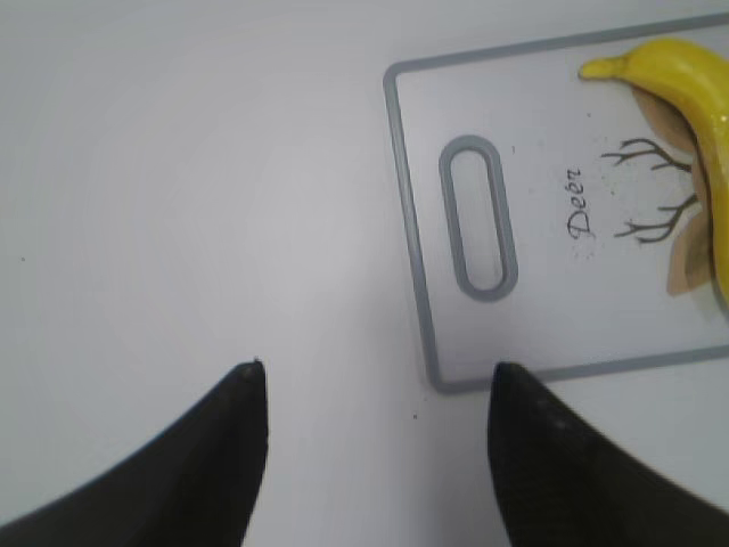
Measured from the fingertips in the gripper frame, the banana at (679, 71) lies 18.2 centimetres right, 5.9 centimetres up and 25.2 centimetres forward.
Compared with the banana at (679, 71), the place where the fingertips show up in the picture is lower.
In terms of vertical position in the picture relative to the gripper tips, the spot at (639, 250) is further up.
